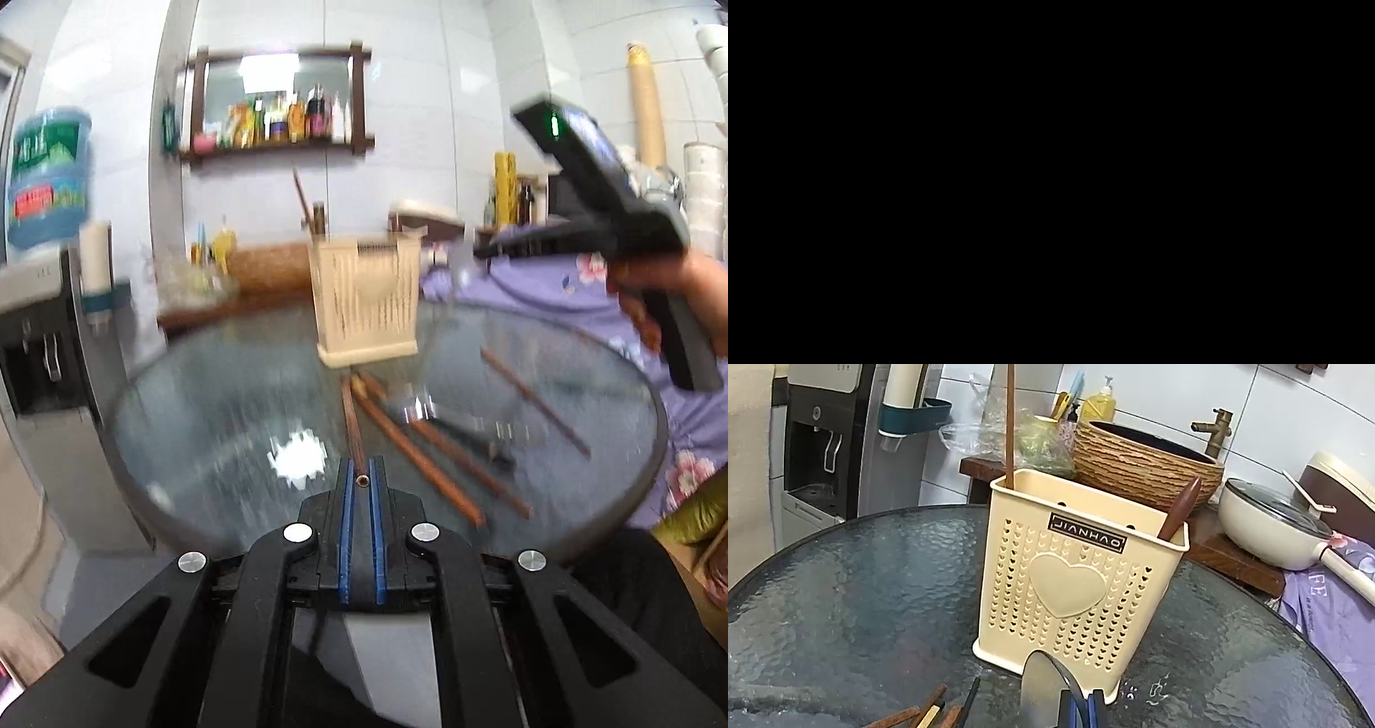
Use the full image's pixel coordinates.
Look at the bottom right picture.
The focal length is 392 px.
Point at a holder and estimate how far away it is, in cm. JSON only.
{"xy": [1085, 584], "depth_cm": 27.7}
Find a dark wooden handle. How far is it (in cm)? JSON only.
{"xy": [1181, 507], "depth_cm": 29.1}
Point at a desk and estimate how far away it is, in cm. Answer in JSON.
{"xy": [824, 602], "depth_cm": 33.6}
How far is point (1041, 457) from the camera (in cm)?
89.5
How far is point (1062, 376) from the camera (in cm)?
114.7
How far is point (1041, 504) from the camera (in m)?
0.256
